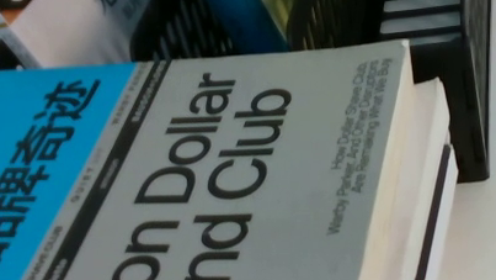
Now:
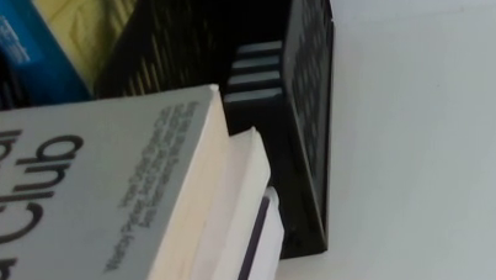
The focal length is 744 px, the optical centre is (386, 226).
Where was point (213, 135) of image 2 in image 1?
[405, 92]
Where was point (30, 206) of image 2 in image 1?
[254, 162]
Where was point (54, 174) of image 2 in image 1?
[271, 130]
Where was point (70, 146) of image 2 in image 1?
[280, 100]
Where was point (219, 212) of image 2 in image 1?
[411, 168]
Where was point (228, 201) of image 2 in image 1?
[418, 156]
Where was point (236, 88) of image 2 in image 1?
out of view
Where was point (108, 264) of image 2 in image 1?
[330, 227]
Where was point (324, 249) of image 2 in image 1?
[487, 177]
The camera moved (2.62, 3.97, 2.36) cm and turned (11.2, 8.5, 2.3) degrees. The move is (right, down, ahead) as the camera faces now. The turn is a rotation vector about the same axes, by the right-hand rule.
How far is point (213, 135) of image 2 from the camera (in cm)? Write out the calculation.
Match in image 1: (405, 92)
Lens distortion: small
With the camera's turn undone = (405, 92) rotated by (-11.2, -8.5, -2.3) degrees = (292, 240)
Disparity in y = 240 - 135 = 105 px
Pixels from centre = 240 - 226 = 14 px
Depth = (focal length * move down - pixels from centre * move ahead) / disparity = (744 * 3.97 - 14 * 2.36) / 105 = (2953.68 - 33.04) / 105 = 2920.64 / 105 = 27.8 cm
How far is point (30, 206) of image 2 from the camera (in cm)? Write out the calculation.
Match in image 1: (254, 162)
Lens distortion: small
With the camera's turn undone = (254, 162) rotated by (-11.2, -8.5, -2.3) degrees = (136, 316)
Disparity in y = 316 - 206 = 110 px
Pixels from centre = 316 - 226 = 90 px
Depth = (focal length * move down - pixels from centre * move ahead) / disparity = (744 * 3.97 - 90 * 2.36) / 110 = (2953.68 - 212.4) / 110 = 2741.28 / 110 = 24.9 cm
